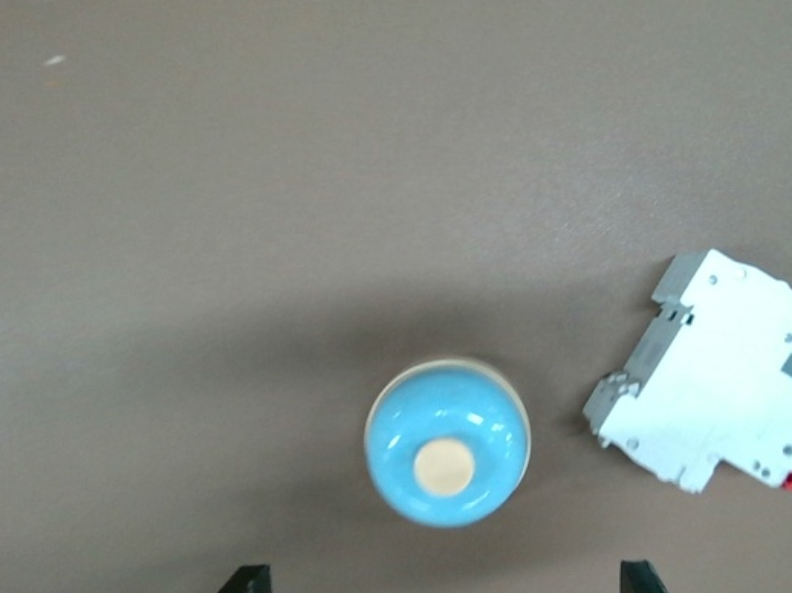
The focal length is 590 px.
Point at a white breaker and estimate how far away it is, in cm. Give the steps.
Pixel: (714, 387)
Opposite edges: (667, 481), (780, 281)
Apparent size = √((780 - 667)² + (481 - 281)²) = 230 px
Physical size ≈ 7.7 cm
Distance = focal length · physical size / apparent size = 590 · 7.7 / 230 = 19.8 cm
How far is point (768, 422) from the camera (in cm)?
20.1
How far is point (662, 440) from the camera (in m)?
0.202
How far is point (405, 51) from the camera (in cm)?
21.6
